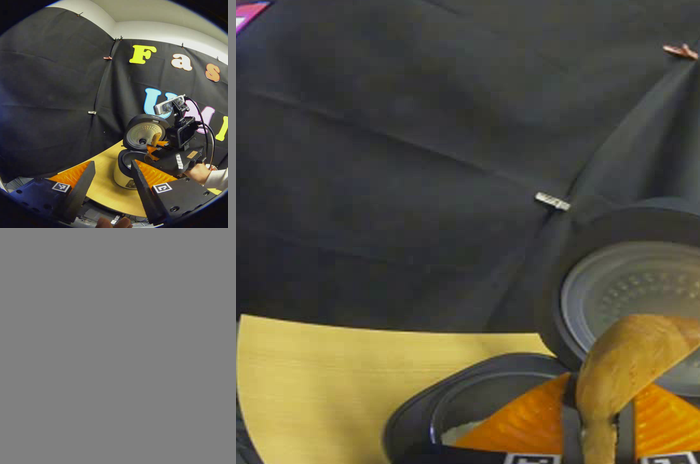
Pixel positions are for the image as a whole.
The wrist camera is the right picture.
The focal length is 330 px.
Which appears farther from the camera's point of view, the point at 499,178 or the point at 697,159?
the point at 499,178

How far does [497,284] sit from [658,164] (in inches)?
24.53

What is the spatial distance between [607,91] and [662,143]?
220 mm

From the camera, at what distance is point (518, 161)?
84.4 centimetres

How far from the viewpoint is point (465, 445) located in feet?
0.272

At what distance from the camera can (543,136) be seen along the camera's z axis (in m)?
0.809

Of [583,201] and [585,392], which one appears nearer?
[585,392]

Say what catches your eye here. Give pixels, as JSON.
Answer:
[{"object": "pot", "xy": [459, 427]}]

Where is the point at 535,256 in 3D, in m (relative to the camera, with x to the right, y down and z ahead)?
(0.200, 0.082, 0.952)

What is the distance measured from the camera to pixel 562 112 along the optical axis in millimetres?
769

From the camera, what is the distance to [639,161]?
0.754m

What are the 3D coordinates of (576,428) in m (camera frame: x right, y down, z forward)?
(0.029, 0.073, 0.084)

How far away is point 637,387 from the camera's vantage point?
0.308ft

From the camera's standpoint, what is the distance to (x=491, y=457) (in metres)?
0.069

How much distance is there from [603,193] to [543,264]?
285 millimetres

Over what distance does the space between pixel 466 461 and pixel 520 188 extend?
2.779ft

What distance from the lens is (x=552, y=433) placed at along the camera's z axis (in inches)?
3.31

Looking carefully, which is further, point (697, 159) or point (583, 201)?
point (583, 201)
